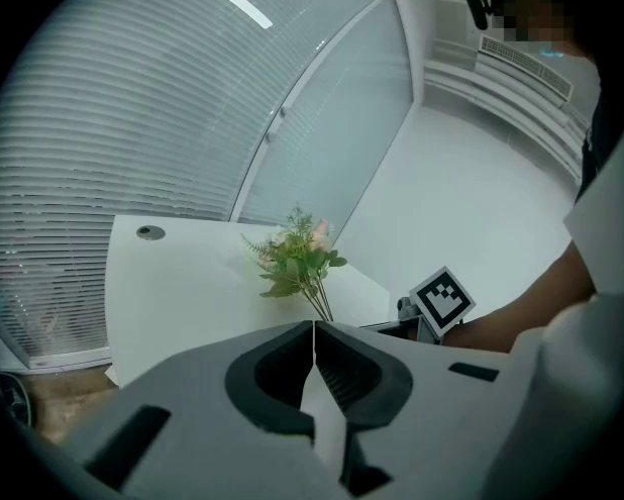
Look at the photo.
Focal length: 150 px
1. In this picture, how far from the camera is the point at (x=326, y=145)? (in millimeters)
Roughly 680 mm
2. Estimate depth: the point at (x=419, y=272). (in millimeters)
Roughly 1211 mm
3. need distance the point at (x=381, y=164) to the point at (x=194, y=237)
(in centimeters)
Roughly 152.4 cm
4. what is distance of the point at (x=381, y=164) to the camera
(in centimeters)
Roughly 124.1 cm
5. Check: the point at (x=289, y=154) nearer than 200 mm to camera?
No
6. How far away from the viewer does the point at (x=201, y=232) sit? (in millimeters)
Roughly 370 mm
